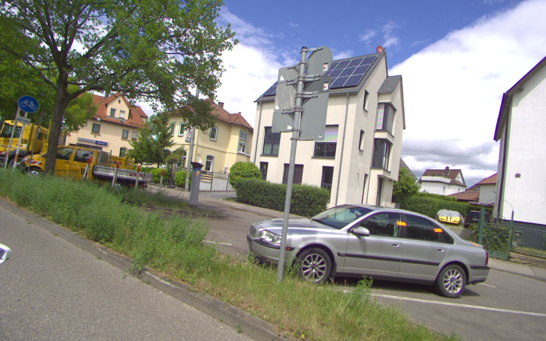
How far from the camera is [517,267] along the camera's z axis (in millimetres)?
10142

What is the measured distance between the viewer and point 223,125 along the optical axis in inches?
1207

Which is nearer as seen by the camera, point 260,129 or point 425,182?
point 260,129

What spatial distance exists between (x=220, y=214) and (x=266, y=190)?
6617 mm

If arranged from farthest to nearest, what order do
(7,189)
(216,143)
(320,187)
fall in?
1. (216,143)
2. (320,187)
3. (7,189)

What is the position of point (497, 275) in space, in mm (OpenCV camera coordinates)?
(6790, 2855, 8548)

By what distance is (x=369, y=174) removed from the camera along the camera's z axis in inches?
845

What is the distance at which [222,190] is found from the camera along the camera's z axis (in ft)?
84.9

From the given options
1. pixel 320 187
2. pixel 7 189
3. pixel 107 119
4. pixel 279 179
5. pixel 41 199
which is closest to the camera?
pixel 41 199

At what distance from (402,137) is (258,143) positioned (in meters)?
12.8

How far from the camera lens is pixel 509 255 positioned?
434 inches

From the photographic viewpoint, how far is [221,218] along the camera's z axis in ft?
37.5

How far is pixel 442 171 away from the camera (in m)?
68.7

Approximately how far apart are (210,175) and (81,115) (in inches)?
597

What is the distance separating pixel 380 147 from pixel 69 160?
773 inches

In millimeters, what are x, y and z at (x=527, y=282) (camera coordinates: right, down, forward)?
(7367, 2919, 8169)

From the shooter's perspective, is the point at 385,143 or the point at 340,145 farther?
the point at 385,143

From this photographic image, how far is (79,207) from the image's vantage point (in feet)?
17.8

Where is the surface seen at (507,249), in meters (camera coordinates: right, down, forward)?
(9.23, 2.74, 11.12)

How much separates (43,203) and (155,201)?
557 centimetres

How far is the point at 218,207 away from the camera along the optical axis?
16.5 m

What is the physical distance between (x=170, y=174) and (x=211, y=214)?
15.3m

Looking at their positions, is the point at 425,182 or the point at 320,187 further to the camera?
the point at 425,182
